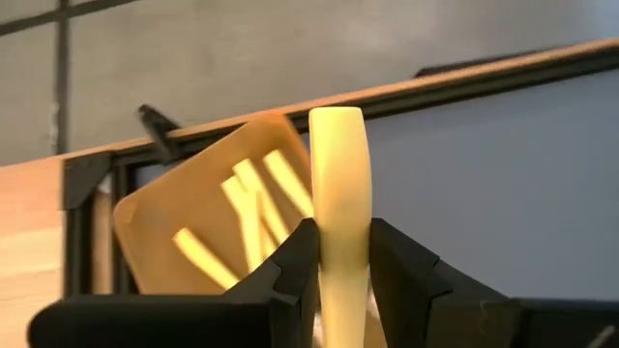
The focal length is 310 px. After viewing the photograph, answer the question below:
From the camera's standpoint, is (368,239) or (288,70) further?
(288,70)

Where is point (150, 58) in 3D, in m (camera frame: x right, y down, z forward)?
(-0.739, -0.542, 1.418)

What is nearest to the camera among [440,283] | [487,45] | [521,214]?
[440,283]

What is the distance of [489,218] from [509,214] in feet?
0.063

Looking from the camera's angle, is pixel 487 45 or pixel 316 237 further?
pixel 487 45

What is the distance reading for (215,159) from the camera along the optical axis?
1.036 ft

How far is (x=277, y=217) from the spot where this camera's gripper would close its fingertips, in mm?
222

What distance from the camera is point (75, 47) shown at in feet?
4.900

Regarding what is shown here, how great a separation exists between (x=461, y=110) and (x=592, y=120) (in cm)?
12.8

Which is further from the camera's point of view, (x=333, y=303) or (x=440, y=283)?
(x=333, y=303)

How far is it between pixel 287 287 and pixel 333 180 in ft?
0.136

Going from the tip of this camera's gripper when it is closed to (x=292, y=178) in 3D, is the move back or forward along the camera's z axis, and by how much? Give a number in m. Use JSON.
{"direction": "forward", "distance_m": 0.220}

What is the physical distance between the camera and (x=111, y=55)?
1451 millimetres

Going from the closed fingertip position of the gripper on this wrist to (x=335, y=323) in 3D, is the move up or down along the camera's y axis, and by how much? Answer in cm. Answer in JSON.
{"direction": "down", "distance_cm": 3.0}

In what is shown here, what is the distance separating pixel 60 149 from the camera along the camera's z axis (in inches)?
53.85

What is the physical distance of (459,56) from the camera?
4.094 ft

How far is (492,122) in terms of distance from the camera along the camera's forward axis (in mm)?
330

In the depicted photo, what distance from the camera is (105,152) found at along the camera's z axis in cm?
35.5

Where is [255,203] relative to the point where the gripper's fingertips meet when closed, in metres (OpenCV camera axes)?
(-0.069, 0.008, 0.215)

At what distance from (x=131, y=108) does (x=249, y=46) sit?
58.5 centimetres

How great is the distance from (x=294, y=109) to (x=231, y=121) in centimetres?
7.3

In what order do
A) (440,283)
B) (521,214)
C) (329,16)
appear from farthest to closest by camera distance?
1. (329,16)
2. (521,214)
3. (440,283)

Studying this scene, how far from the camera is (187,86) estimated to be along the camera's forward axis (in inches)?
53.43

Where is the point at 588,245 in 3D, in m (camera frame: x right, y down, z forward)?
(0.261, 0.064, 0.293)

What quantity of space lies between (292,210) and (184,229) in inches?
4.68

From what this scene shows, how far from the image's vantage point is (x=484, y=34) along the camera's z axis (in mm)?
1255

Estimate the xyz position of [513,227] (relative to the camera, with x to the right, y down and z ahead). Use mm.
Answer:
(197, 49, 304)
